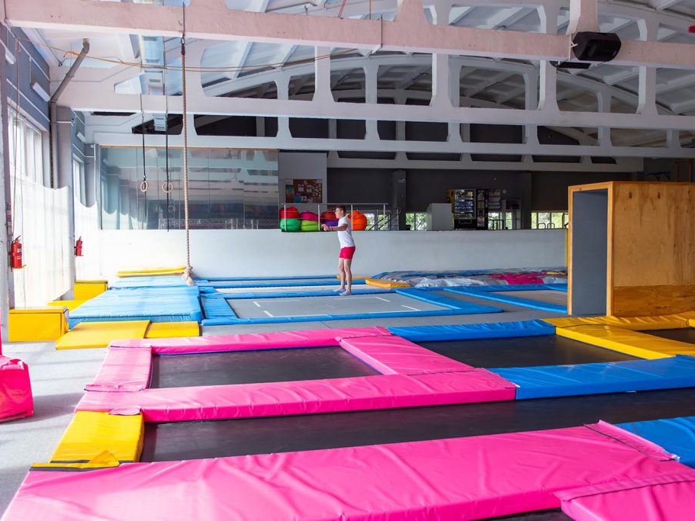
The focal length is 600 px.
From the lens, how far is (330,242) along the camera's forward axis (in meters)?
13.8

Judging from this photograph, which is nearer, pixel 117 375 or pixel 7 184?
pixel 117 375

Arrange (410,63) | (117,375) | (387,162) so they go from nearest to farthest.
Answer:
(117,375)
(410,63)
(387,162)

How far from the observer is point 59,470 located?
2.36 m

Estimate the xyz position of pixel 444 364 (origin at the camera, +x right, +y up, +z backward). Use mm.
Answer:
(684, -732, -4245)

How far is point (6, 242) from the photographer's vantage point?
5856 millimetres

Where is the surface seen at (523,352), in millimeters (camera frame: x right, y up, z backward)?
(1459, -758, -4983)

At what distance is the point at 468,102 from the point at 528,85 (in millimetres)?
5423

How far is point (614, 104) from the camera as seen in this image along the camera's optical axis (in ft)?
62.0

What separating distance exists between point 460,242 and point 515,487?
12.5 meters

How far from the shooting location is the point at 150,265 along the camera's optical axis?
12958 millimetres

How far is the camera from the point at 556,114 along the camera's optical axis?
37.8ft

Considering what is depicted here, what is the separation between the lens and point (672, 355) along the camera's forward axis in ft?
15.0

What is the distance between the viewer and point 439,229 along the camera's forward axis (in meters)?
18.2

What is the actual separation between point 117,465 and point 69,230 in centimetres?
800

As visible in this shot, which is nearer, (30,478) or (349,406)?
(30,478)

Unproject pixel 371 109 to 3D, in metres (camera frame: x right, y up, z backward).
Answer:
(0.45, 2.80, -11.13)

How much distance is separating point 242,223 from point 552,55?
31.1 feet

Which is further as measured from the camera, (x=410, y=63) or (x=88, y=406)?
(x=410, y=63)

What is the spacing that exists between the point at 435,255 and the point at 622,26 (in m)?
6.40

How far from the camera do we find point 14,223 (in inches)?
256

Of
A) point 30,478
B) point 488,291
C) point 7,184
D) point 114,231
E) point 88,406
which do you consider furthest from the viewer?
point 114,231

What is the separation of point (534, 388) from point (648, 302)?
3604 mm
